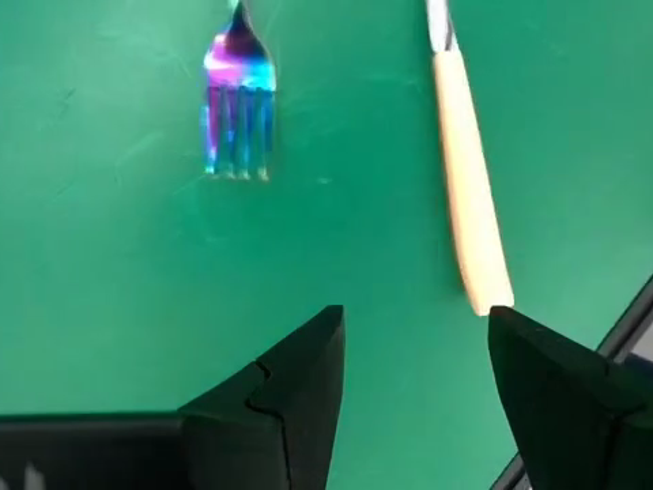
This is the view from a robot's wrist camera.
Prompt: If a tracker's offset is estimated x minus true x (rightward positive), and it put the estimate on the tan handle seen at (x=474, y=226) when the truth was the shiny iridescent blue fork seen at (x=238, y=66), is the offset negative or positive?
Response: positive

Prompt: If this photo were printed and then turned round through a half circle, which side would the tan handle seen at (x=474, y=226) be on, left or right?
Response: left

